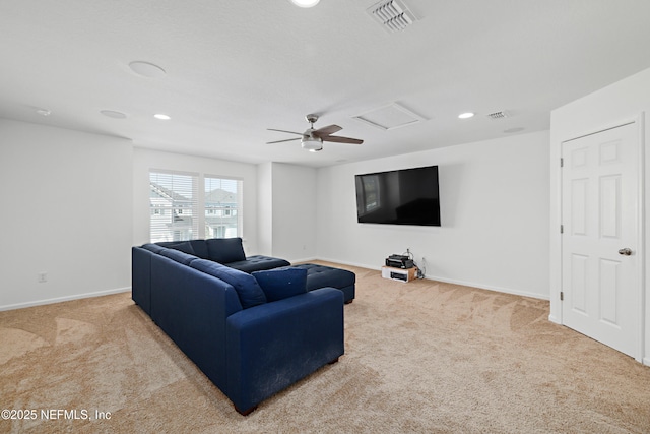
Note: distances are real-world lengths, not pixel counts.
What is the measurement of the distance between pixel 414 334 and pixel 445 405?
3.60ft

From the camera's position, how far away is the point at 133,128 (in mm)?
4039

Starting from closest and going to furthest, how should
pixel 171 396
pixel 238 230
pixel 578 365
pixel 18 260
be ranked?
pixel 171 396 < pixel 578 365 < pixel 18 260 < pixel 238 230

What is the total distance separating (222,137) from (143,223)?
93.5 inches

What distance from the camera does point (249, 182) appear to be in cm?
694

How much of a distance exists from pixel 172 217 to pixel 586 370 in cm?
634

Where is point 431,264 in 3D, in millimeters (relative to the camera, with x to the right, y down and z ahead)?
(2071, 931, 5473)

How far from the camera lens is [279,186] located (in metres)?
6.85

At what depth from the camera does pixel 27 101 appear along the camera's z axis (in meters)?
3.07

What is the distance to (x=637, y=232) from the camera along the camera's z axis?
2512 mm

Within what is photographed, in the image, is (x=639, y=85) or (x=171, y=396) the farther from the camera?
(x=639, y=85)

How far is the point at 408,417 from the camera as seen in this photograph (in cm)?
182

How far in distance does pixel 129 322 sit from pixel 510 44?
4623 millimetres

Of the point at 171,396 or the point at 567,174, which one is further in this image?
the point at 567,174

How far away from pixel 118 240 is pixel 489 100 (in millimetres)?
5599

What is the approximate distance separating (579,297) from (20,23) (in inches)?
211

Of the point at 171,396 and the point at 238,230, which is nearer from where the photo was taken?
the point at 171,396

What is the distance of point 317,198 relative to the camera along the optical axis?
25.4 feet

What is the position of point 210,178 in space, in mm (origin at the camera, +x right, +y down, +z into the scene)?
(-2540, -858, 6234)

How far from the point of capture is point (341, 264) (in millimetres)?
7004

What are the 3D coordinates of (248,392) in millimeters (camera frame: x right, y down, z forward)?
(-493, 1130, 1804)

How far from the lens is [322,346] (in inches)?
90.4

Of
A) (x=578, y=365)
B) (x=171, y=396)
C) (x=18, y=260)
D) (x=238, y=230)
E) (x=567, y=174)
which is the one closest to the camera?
(x=171, y=396)
